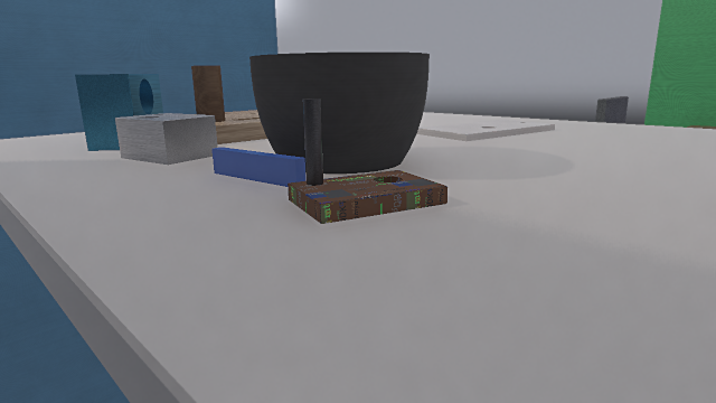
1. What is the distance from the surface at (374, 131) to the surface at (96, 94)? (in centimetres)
32.2 cm.
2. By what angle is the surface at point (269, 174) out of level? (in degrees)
90°.
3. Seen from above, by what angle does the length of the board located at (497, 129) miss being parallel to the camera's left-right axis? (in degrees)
33°.
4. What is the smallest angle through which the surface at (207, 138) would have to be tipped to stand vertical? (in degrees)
0°.
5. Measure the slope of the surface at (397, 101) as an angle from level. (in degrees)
83°.
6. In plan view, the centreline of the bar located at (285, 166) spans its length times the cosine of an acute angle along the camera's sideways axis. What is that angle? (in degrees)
37°.
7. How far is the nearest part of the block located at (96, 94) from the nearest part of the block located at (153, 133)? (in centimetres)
3.4 cm.
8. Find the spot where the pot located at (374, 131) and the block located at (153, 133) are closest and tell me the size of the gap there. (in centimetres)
6.1 cm.
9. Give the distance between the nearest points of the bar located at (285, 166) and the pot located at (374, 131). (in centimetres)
2.2 cm.
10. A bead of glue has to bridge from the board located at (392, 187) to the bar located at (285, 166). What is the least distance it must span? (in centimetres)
2.6 cm.
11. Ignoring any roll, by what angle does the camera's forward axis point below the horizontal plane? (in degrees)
15°.
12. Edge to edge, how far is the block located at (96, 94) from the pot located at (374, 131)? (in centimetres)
16.6 cm.
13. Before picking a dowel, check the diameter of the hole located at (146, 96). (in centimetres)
4.0 cm.
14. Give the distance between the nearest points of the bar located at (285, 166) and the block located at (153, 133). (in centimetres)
6.7 cm.
